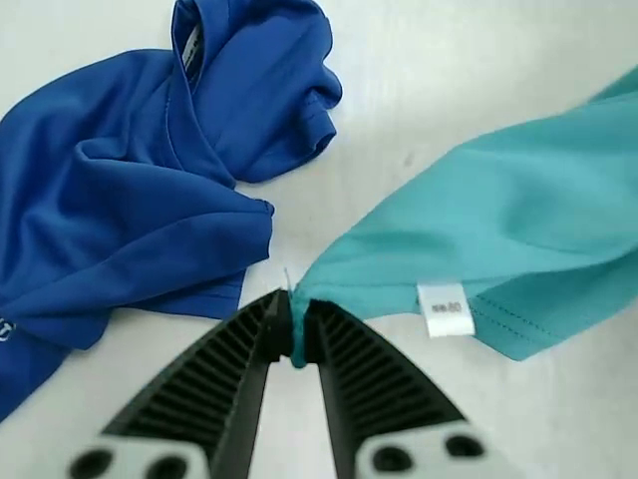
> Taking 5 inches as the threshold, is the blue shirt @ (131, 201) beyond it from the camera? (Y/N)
Y
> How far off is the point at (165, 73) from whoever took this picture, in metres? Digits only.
0.234
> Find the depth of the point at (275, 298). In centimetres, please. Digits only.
13.2
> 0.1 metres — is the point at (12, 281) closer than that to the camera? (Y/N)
N
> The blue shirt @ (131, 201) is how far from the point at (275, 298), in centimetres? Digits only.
11.4
